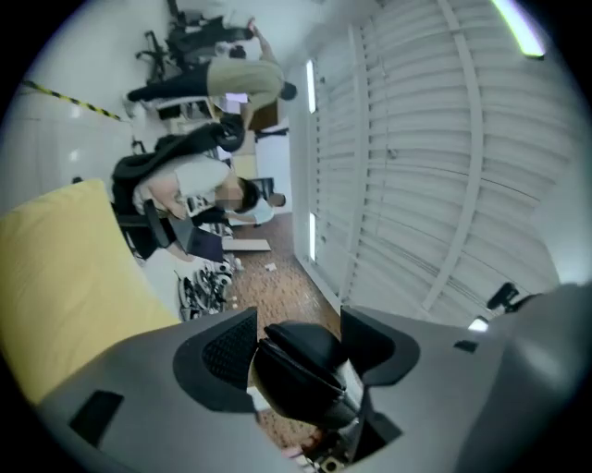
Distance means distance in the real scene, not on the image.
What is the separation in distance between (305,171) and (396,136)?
2507mm

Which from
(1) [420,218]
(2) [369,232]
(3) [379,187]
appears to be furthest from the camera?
(2) [369,232]

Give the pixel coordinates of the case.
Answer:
(304,371)

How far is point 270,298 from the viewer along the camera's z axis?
3160 millimetres

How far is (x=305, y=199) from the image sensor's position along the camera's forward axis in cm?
388.9

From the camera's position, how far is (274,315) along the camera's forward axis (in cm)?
275.1

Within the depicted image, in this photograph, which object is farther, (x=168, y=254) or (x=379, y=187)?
(x=379, y=187)

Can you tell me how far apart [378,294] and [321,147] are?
10.966 ft

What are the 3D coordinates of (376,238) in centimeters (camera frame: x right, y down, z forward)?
(126.0, 0.8, 212.4)

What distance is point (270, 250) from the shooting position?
16.770 ft

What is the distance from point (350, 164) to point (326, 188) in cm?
91.7

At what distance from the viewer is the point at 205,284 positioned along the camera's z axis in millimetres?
2127

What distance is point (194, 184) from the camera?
0.543 meters

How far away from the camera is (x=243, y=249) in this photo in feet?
15.742

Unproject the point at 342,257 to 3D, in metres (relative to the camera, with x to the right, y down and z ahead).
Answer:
(0.979, 0.428, 3.045)

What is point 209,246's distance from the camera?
0.882m

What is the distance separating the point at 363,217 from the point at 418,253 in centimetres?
106.7

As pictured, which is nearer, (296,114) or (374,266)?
(374,266)
